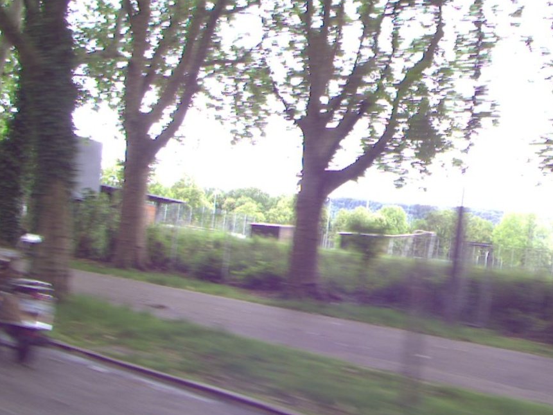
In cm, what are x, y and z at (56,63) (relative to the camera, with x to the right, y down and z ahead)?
(-361, -229, 1175)

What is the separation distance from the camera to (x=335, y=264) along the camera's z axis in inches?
829

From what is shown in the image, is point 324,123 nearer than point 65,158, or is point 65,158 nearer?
point 65,158

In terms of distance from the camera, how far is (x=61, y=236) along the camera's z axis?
38.3 feet

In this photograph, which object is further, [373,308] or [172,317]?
[373,308]

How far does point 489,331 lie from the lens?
14.2 m

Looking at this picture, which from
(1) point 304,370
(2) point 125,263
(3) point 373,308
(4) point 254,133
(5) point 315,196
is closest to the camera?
(1) point 304,370

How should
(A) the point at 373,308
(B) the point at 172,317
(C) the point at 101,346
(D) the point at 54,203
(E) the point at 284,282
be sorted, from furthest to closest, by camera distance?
(E) the point at 284,282 → (A) the point at 373,308 → (B) the point at 172,317 → (D) the point at 54,203 → (C) the point at 101,346

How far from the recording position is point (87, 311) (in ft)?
36.1

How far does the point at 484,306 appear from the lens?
1447 centimetres

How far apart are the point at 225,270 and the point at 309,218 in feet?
15.2

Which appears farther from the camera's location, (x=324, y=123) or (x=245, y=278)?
(x=245, y=278)

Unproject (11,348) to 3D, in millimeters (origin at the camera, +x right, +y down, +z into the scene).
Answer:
(-2706, 1430, 7032)

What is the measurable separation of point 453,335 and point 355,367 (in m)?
4.62

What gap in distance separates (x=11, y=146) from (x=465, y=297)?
751 inches

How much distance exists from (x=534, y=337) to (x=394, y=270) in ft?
16.3

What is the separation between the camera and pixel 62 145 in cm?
1168

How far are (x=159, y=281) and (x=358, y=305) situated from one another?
240 inches

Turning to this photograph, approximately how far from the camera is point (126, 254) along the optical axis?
70.7 ft

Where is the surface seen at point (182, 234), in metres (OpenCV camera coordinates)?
(-3.76, 1.13, 27.19)

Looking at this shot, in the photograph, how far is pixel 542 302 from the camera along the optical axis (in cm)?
1537

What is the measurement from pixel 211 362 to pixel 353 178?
10253 mm

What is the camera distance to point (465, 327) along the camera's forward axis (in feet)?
46.3
